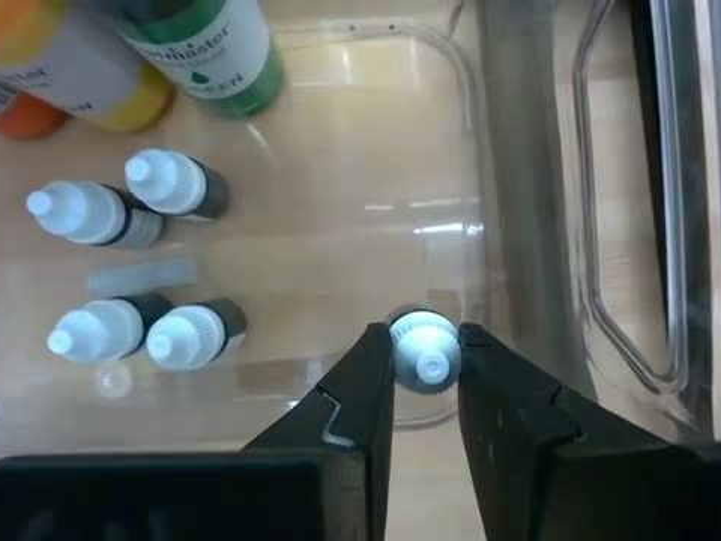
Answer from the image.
The surface at (320, 140) sits 17.8cm from the camera.
The z-distance from the camera to the surface at (415, 239) is 17.6cm.
From where the picture was taken, the surface at (268, 394) is about 17.8cm away.
The surface at (457, 136) is at a depth of 17.6cm.
Measured point to point, the surface at (592, 139) and the surface at (268, 394) are 14.9cm apart.
Of the surface at (422, 331) and the surface at (461, 462), the one farther from the camera is the surface at (461, 462).
